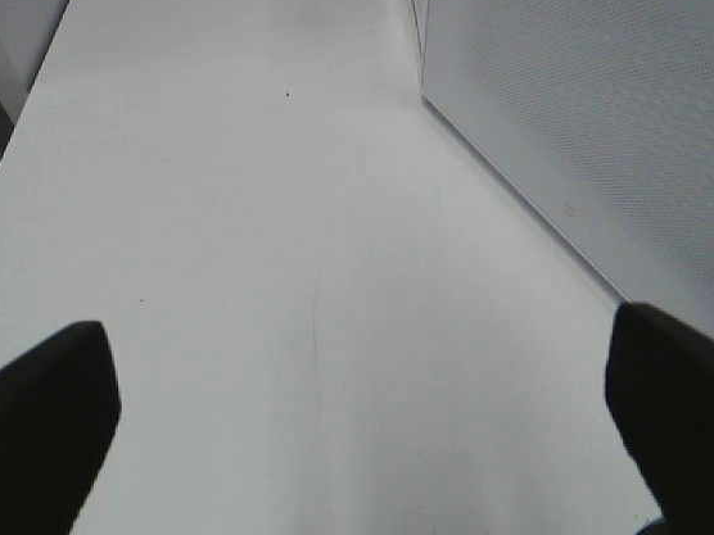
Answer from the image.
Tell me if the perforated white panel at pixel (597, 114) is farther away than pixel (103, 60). nope
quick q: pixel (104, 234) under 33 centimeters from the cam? nope
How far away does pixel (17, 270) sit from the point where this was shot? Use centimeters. about 45.6 centimeters
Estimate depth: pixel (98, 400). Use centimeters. about 11.6 centimeters
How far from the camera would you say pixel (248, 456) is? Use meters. about 0.371 meters
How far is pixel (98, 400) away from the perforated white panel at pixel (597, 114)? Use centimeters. about 32.6 centimeters
